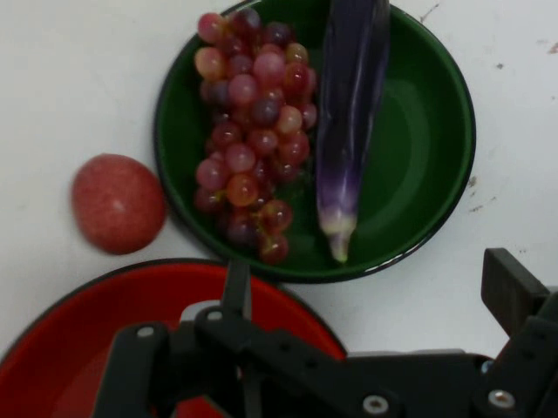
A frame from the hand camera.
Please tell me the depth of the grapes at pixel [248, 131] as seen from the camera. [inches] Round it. 14 in
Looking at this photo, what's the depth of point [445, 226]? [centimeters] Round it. 37 cm
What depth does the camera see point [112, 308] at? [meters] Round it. 0.33 m
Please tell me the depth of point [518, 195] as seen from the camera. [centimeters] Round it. 38 cm
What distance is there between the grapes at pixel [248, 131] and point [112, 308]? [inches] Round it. 6 in
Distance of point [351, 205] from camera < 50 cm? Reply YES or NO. YES
